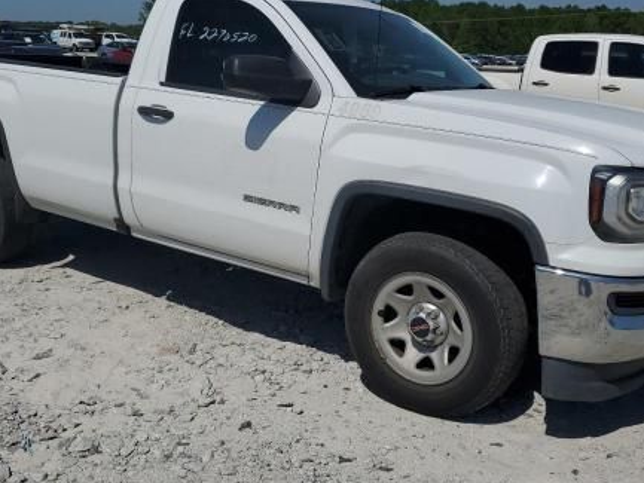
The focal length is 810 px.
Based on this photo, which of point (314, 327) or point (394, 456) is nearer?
point (394, 456)

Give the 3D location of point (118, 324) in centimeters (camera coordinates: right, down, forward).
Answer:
(-118, 48, 474)

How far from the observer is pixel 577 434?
366 cm

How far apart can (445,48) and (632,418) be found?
2359 millimetres

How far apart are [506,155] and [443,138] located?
0.95 ft

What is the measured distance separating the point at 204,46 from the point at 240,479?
7.62 feet

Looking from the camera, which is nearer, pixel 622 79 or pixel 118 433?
pixel 118 433

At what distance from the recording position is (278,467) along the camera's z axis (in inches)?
130

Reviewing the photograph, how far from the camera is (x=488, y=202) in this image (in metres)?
3.29

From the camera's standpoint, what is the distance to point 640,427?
3.73 meters

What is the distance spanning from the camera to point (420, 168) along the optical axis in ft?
11.4

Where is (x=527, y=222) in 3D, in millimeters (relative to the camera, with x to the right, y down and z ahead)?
(811, -77, 3217)

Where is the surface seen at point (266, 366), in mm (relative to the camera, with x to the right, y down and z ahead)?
(-286, 647, 4254)

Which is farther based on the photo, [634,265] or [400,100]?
[400,100]

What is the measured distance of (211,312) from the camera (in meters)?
4.97

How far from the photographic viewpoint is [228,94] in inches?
163

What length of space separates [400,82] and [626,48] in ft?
25.5

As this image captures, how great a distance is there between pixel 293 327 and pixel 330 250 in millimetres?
1095

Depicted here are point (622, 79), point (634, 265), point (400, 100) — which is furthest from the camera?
point (622, 79)

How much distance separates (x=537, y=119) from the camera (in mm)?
3524

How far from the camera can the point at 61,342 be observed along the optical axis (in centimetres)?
443

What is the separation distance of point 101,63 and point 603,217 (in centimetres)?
422

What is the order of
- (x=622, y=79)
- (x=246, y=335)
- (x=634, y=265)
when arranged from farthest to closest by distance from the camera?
1. (x=622, y=79)
2. (x=246, y=335)
3. (x=634, y=265)
